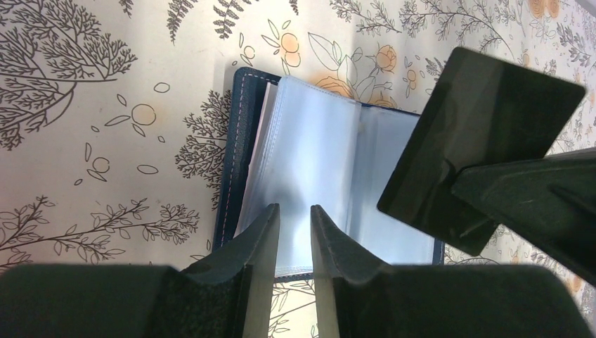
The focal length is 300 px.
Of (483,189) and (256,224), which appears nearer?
(256,224)

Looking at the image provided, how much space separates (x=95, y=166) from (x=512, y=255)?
358 millimetres

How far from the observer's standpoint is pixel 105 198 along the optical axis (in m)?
0.118

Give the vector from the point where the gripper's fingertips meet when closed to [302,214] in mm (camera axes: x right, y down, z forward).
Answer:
(4, 4, 11)

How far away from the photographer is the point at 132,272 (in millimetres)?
33

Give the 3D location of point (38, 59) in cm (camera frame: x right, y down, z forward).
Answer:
(-9.3, -4.0, 10.6)

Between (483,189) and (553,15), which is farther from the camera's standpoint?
(553,15)

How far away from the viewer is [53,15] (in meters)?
0.107

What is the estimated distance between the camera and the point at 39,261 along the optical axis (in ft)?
0.356

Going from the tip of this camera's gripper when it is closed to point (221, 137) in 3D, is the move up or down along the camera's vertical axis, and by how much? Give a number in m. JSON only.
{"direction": "up", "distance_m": 0.035}

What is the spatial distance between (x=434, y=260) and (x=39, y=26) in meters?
0.252

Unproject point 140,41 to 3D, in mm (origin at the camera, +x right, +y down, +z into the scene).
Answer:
(-65, -53, 122)

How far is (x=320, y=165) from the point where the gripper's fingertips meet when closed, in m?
0.029

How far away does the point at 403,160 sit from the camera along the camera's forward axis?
0.147m

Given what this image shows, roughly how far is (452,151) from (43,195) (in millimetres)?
168

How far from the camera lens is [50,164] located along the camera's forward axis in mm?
109

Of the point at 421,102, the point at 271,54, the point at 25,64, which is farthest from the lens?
the point at 421,102

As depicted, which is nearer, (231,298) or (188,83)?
(231,298)

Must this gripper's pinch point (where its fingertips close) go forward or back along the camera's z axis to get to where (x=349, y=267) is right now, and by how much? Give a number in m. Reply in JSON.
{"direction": "back", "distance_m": 0.074}

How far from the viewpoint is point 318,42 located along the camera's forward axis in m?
0.168

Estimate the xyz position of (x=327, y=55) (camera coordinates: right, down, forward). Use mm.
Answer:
(16, -66, 171)

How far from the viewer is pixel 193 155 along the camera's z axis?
135 mm

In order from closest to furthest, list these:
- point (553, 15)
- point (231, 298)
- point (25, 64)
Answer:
point (231, 298), point (25, 64), point (553, 15)

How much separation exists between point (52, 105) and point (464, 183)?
0.557 ft

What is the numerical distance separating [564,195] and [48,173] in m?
0.201

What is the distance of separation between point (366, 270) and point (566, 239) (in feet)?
0.356

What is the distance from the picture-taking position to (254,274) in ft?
0.257
